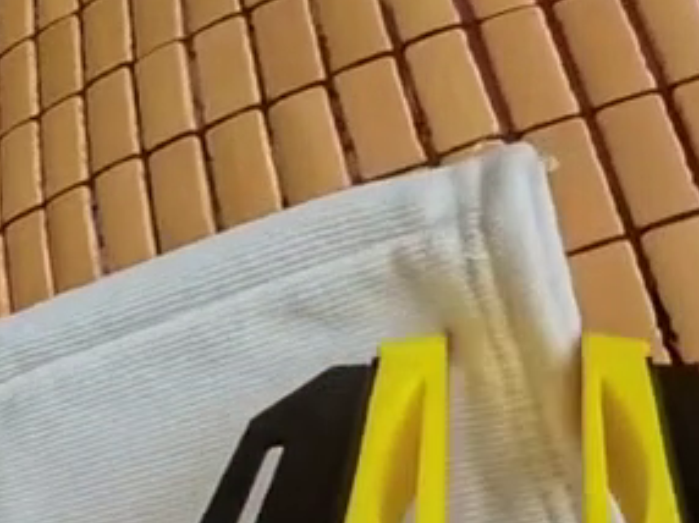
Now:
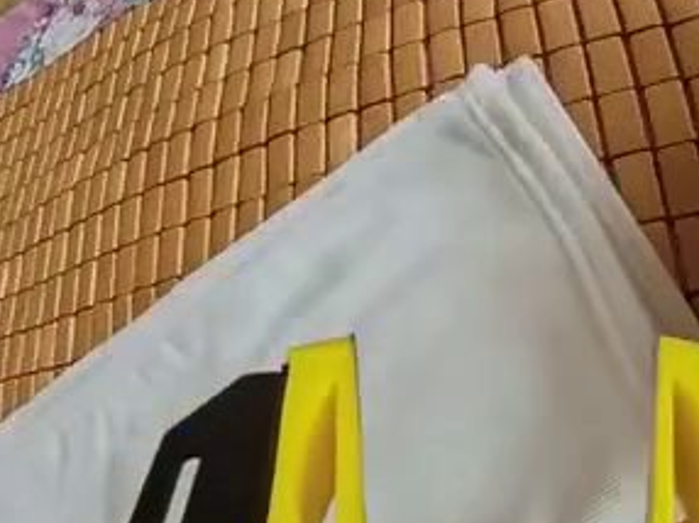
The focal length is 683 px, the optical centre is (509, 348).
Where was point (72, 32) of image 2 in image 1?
out of view
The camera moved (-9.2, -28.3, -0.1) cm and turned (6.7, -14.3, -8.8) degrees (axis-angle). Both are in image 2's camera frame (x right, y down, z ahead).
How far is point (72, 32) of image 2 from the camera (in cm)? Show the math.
Match in image 1: out of view, so can't triangulate
Estimated depth ≈ 55.9 cm
